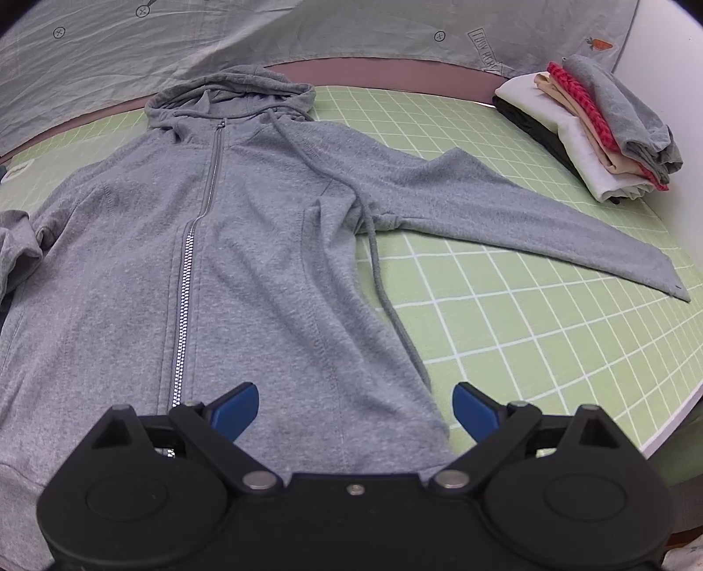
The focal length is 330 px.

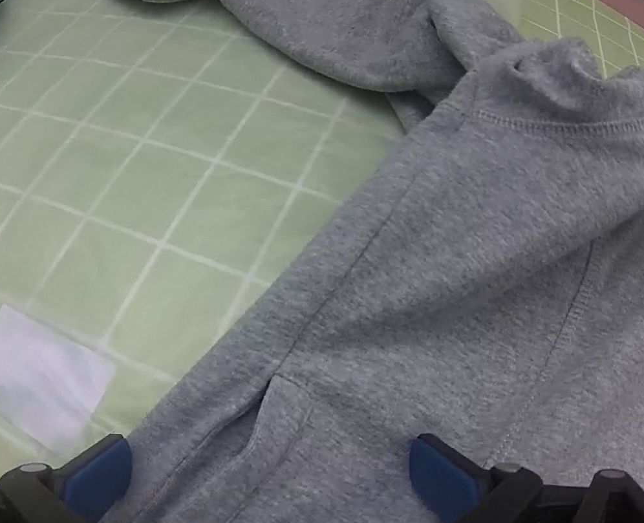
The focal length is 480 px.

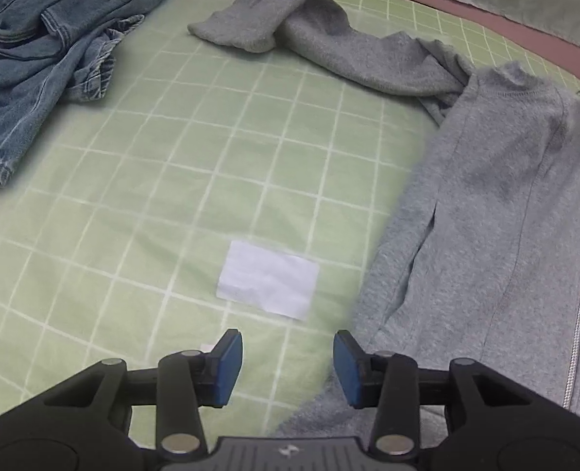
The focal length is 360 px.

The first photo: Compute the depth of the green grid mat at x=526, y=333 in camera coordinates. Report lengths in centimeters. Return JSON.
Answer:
{"answer_cm": 24.2}
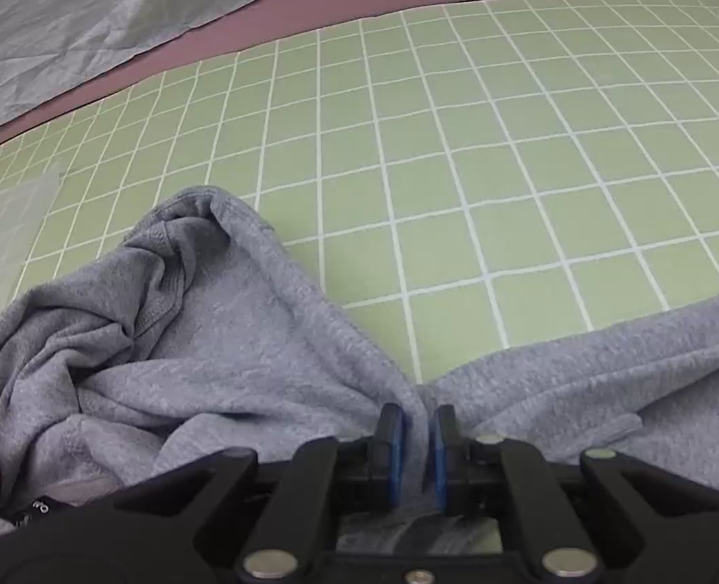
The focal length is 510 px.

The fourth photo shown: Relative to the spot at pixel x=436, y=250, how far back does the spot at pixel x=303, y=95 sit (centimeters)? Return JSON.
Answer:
{"answer_cm": 11.4}
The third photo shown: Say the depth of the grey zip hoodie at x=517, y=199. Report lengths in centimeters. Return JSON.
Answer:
{"answer_cm": 25.0}
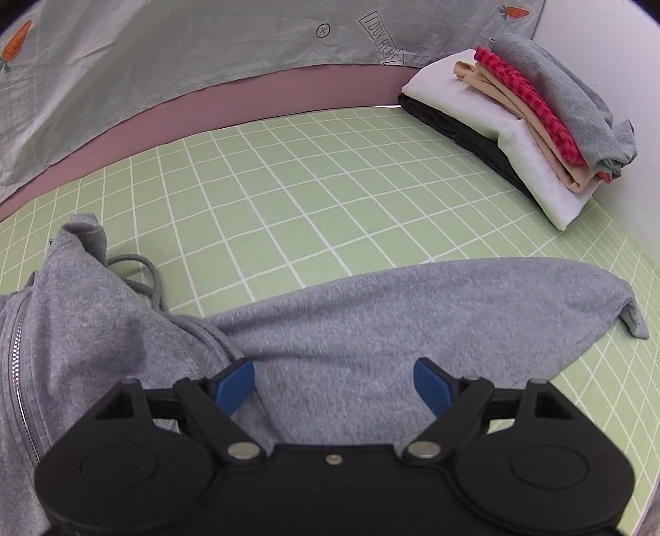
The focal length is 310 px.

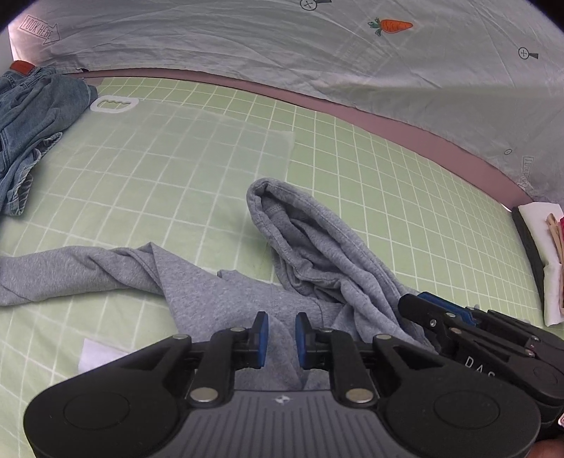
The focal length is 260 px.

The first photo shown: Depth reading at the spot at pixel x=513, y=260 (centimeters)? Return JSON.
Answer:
{"answer_cm": 29.2}
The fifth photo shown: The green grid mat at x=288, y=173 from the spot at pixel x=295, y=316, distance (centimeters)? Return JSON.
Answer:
{"answer_cm": 18.6}
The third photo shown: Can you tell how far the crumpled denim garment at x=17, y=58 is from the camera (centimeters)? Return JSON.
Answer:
{"answer_cm": 29.2}
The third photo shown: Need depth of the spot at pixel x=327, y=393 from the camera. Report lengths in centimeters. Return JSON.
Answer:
{"answer_cm": 18.3}
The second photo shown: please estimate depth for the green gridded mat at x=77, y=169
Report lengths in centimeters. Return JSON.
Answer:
{"answer_cm": 20.1}
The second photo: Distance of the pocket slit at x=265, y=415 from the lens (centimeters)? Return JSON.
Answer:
{"answer_cm": 13.6}
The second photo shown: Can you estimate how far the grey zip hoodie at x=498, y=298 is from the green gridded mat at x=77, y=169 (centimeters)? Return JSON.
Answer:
{"answer_cm": 18.6}
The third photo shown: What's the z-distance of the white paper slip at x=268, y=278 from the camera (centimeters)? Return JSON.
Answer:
{"answer_cm": 22.4}
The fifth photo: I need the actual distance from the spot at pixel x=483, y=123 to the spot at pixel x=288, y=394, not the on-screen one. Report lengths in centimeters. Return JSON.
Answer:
{"answer_cm": 41.9}
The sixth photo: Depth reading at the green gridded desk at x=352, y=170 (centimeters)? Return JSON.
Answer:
{"answer_cm": 38.6}
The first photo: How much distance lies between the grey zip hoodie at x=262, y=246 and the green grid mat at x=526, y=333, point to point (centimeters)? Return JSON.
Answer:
{"answer_cm": 21.5}
